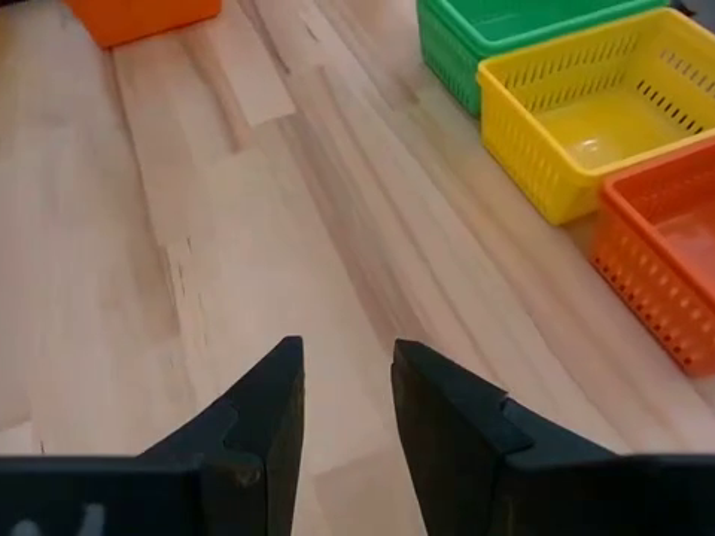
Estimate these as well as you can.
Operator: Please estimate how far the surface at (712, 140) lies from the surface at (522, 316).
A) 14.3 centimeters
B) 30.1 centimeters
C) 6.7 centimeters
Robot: A) 14.3 centimeters
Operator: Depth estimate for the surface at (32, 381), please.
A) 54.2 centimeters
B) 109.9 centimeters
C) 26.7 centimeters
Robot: C) 26.7 centimeters
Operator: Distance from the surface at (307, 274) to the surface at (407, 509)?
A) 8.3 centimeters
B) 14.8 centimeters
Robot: B) 14.8 centimeters
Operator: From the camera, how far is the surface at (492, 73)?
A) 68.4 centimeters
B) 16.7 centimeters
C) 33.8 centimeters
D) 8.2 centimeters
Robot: C) 33.8 centimeters
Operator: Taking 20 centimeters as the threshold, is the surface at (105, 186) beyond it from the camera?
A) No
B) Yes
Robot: B) Yes
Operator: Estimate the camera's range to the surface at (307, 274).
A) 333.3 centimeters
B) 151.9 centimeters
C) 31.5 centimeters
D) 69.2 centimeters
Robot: C) 31.5 centimeters
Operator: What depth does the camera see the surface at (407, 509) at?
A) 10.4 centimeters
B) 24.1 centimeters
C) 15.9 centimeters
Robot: B) 24.1 centimeters
